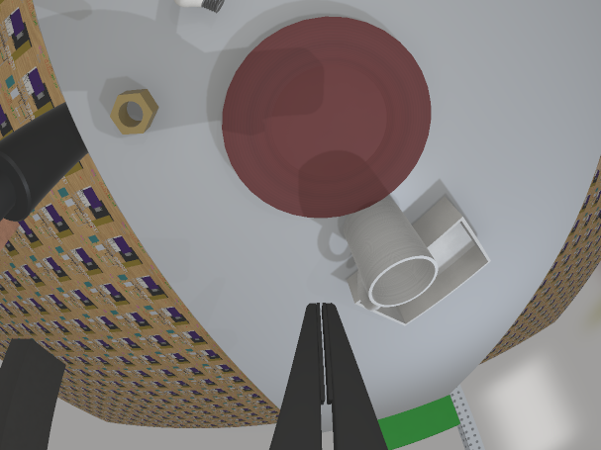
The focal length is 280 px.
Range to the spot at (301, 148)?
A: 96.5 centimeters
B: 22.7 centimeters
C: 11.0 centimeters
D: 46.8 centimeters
B
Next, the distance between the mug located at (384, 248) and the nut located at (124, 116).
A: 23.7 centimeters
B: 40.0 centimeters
A
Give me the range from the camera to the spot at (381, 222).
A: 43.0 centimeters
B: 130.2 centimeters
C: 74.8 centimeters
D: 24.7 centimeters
D
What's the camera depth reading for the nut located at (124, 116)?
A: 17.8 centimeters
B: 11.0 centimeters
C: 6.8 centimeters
A
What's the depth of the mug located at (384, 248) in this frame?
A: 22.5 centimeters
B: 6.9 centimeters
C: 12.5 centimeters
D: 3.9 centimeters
A
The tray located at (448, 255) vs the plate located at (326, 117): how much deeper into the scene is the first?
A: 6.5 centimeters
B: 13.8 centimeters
B
